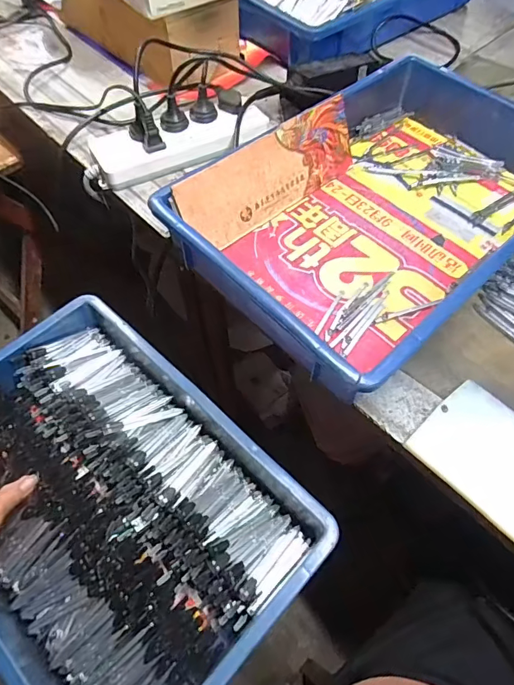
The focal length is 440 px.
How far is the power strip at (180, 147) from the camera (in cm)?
57.2
